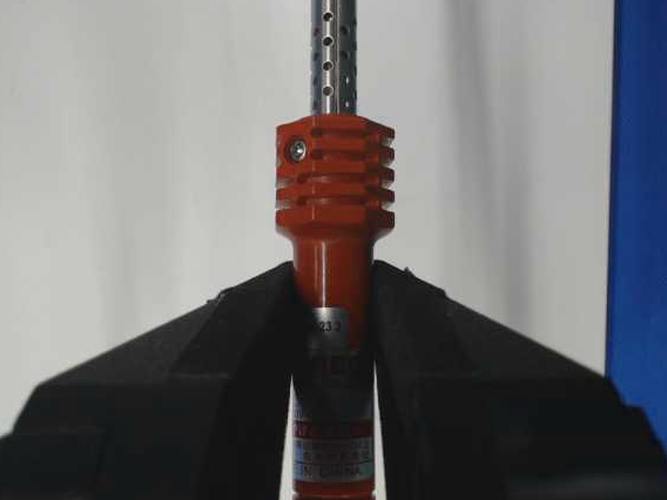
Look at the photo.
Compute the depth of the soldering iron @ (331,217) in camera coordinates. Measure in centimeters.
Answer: Estimated at 14.4 centimeters.
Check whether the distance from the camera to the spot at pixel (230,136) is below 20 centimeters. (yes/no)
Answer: no
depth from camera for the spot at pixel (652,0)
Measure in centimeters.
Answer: Roughly 26.9 centimeters.
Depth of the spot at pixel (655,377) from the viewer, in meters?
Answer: Around 0.293 meters.
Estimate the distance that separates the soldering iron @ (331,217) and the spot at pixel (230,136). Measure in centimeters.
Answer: Just about 10.6 centimeters.
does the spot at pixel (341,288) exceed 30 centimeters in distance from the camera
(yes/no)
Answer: no
